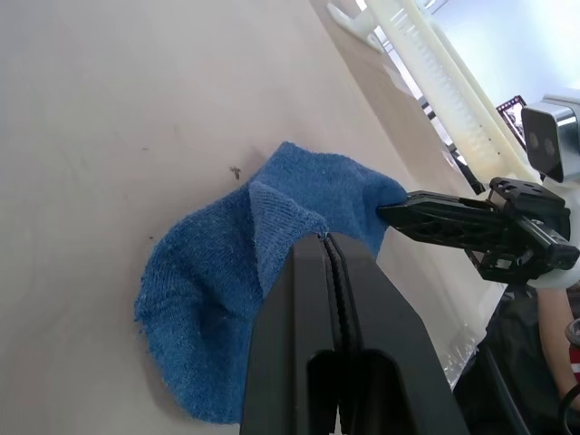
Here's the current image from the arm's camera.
depth of the blue sock near column 227, row 271
(A) 14 centimetres
(B) 41 centimetres
(C) 24 centimetres
(D) 8 centimetres
=> A
The point at column 248, row 266 or the point at column 277, row 111, which one's closer?
(A) the point at column 277, row 111
(B) the point at column 248, row 266
=> B
What distance is there between the point at column 315, row 115 and the blue sock near column 227, row 271?
(A) 7 centimetres
(B) 10 centimetres
(C) 14 centimetres
(D) 21 centimetres
=> D
The point at column 310, row 319 is how far from the camera?
(A) 6 centimetres
(B) 2 centimetres
(C) 3 centimetres
=> A
